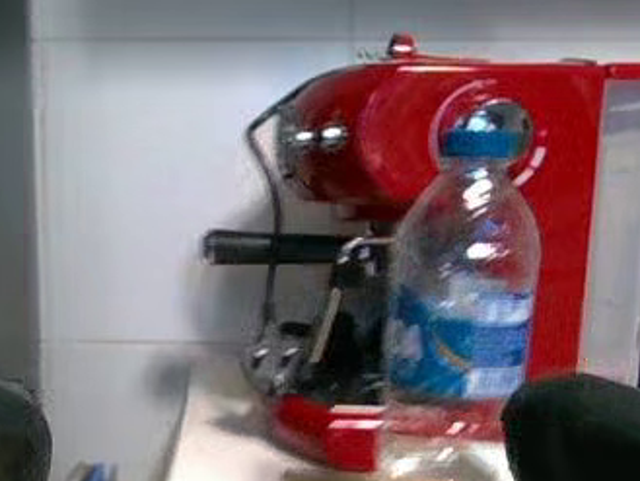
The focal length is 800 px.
- closer: the surface at (259, 386) or the surface at (520, 207): surface at (520, 207)
- estimated depth of the surface at (37, 411) (mm): 91
- sensor-to-surface at (438, 73) distance (mm): 513
- the surface at (438, 413) z-depth (mm): 337
- the surface at (349, 398) distance from viewpoint (mm): 547
- the surface at (584, 316) distance to camera (mm): 534
